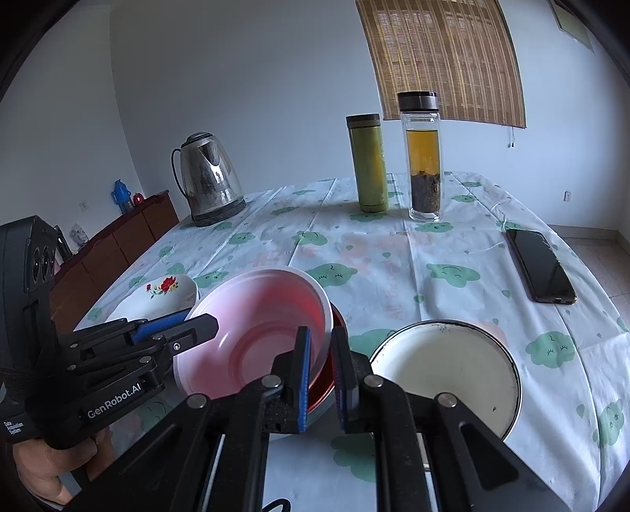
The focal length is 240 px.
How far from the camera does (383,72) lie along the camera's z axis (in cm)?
119.4

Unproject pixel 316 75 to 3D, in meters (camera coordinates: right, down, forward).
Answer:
(-0.009, -1.356, 1.268)

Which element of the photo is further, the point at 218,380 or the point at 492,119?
the point at 492,119

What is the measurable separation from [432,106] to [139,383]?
0.429 m

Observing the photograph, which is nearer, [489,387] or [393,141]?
[489,387]

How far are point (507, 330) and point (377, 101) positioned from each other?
66.19 inches

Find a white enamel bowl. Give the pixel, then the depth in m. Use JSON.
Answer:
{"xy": [445, 370], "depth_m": 0.152}

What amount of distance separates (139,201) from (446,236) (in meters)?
2.599

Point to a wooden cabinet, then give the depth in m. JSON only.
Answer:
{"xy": [126, 236], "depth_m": 1.626}

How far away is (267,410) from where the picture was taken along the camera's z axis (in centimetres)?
6.9

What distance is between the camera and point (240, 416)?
0.060 metres

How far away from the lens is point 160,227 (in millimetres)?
2027

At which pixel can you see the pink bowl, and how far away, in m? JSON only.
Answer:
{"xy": [256, 331], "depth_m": 0.187}

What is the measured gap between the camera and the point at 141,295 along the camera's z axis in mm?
291

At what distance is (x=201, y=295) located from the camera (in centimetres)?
32.2

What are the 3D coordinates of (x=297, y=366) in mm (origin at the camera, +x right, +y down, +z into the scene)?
(-8, 37, 88)

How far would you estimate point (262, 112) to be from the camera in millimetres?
1497

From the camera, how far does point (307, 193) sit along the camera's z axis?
23.87 inches

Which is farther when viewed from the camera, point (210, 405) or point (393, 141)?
point (393, 141)

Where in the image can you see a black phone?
[540,266]

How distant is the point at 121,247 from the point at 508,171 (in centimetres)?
323.7
